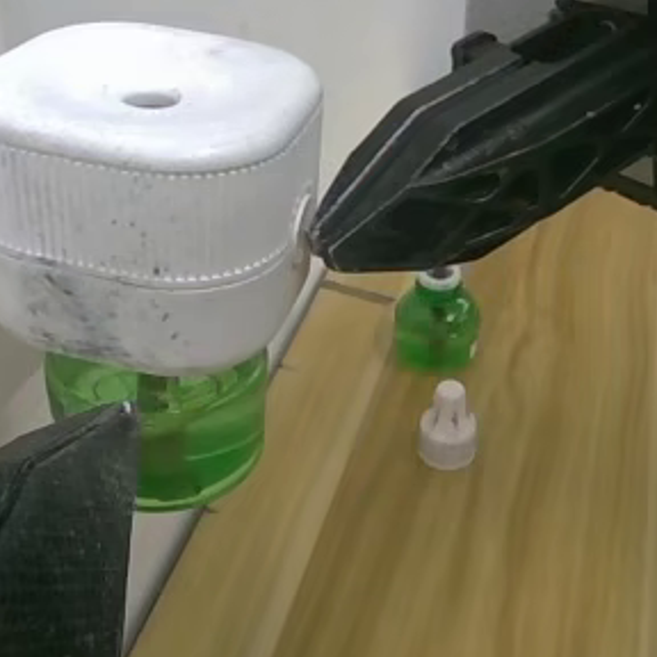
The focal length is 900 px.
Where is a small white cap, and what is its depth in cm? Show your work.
Pixel: (450, 430)
Opposite edges: (448, 379), (448, 468)
Apparent size = 468 - 379 = 89 px
Physical size ≈ 4.6 cm
Distance from the camera = focal length × physical size / apparent size = 900 × 4.6 / 89 = 46.5 cm
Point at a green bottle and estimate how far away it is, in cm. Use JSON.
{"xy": [434, 311], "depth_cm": 49.4}
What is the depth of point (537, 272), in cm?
58.6
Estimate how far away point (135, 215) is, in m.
0.132
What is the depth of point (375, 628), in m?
0.387
